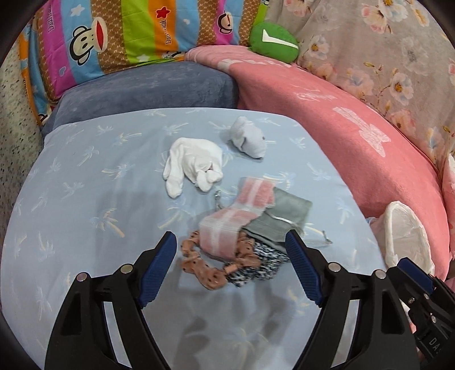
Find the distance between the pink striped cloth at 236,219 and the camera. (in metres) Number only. 0.173
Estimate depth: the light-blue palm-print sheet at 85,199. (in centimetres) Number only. 18.0
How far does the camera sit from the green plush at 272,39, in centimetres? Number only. 81.4
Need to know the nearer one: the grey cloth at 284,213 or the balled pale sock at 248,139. grey cloth
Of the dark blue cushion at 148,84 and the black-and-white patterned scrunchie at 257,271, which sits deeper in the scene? dark blue cushion
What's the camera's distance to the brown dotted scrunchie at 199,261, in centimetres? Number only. 15.2
